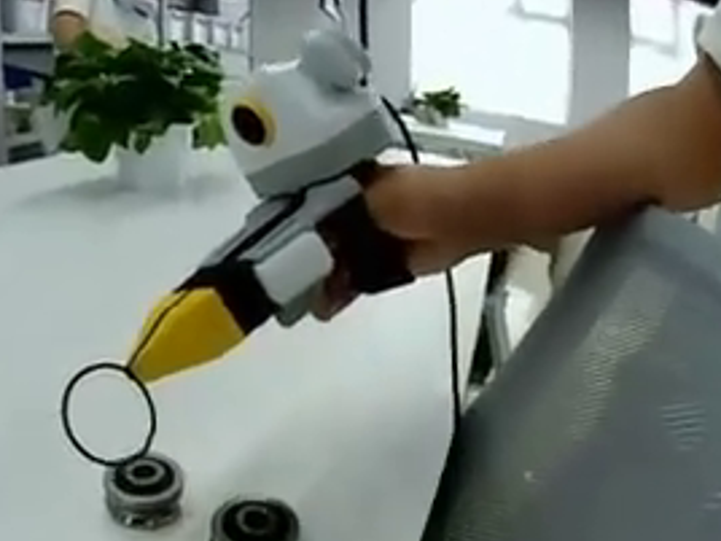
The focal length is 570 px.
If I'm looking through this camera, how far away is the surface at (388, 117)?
0.29 m
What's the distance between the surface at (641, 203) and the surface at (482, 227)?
0.12 m
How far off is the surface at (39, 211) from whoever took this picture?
0.82 m
